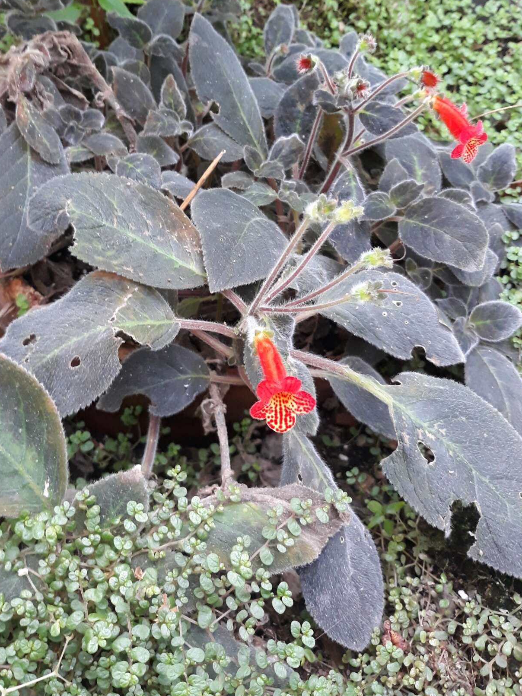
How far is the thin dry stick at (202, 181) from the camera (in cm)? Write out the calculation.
Opposite edges: (223, 150), (180, 209)
Actual span ~ 4.1 cm
Span in the image = sqrt((223 - 180)**2 + (209 - 150)**2) = 73 px
Focal length ~ 850 px
Distance = focal length * actual span / span in the image = 850 * 4.1 / 73 = 47.7 cm
